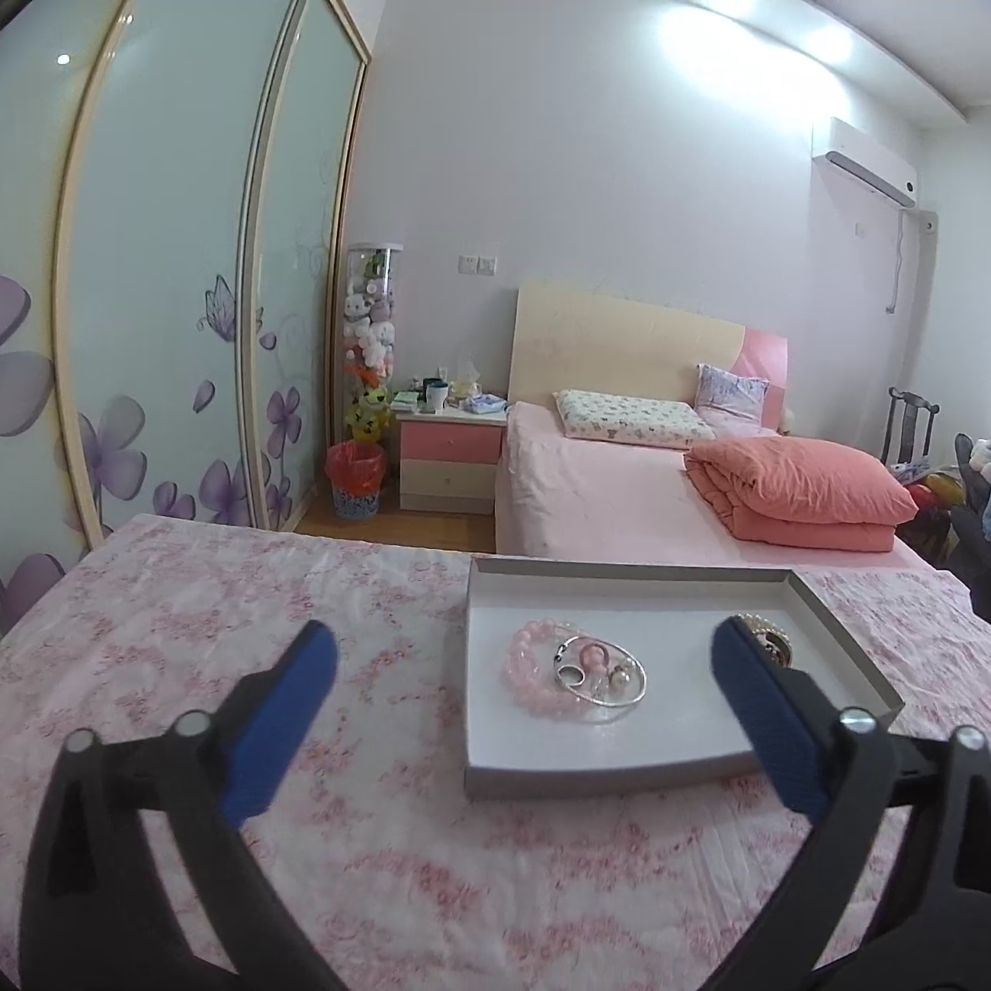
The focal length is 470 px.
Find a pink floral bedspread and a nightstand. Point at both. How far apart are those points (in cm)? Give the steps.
Pink floral bedspread: pixel (415, 886), depth ~ 16.5 cm
Nightstand: pixel (453, 449), depth ~ 198.9 cm
Difference in the image plane ~ 47.2 cm
Depth difference = 198.9 - 16.5 = 182.4 cm
Straight-line distance = sqrt(difference in the image plane**2 + depth difference**2) = sqrt(47.2**2 + 182.4**2) = 188.4 cm
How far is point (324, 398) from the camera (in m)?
2.126
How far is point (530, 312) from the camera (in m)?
2.058
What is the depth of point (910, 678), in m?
0.315
